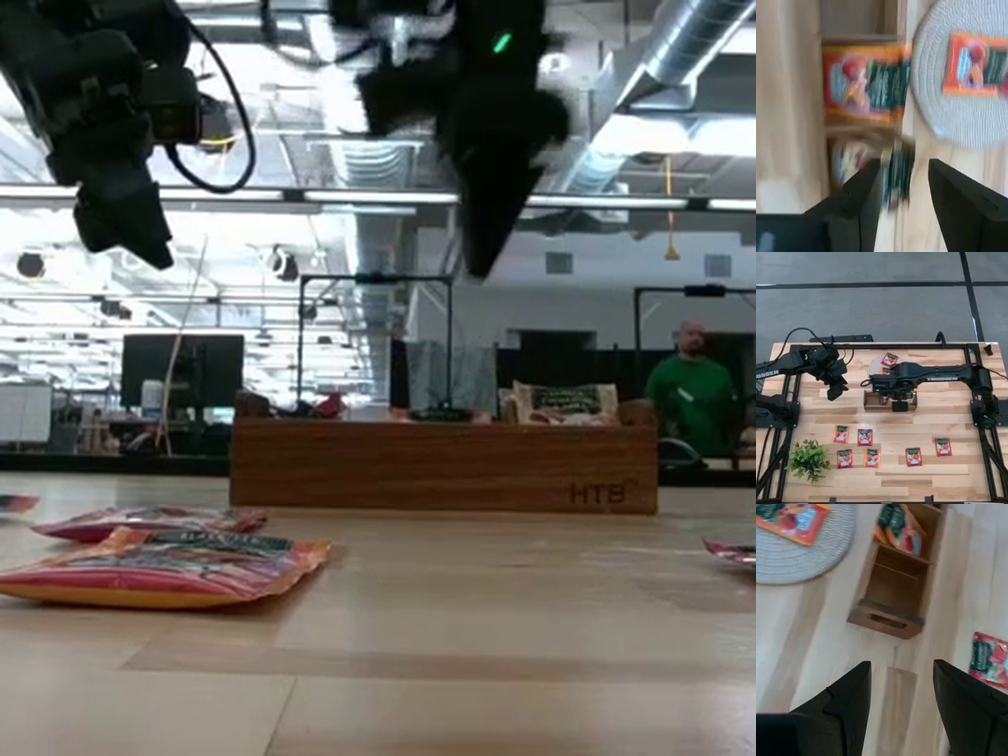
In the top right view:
fingers to the sachet at (896, 171) forward along the approach axis - 8.7 cm
wrist-cam vertical offset from the tool axis to the sachet at (896, 171) - Down: 5.7 cm
